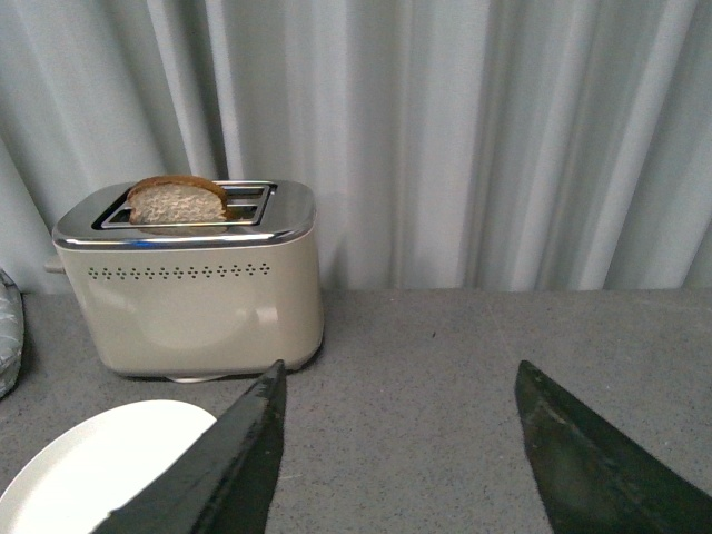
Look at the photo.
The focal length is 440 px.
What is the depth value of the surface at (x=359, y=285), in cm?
The depth is 66.9 centimetres.
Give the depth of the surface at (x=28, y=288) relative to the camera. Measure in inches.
It's 25.3 inches away.
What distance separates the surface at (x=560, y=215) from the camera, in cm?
Depth: 62.6 centimetres.
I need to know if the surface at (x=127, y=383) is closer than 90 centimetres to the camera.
Yes.
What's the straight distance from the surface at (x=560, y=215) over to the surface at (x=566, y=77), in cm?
Roughly 19.2 centimetres in a straight line.
